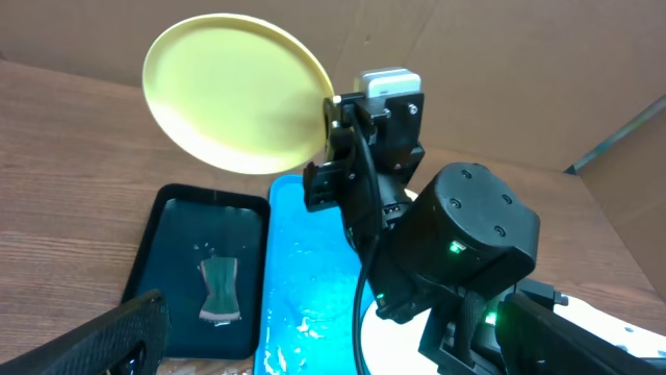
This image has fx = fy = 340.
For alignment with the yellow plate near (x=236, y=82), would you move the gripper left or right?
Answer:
left
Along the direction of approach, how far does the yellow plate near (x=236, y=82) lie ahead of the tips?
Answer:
26.2cm
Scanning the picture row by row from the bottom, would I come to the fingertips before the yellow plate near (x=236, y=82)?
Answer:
yes
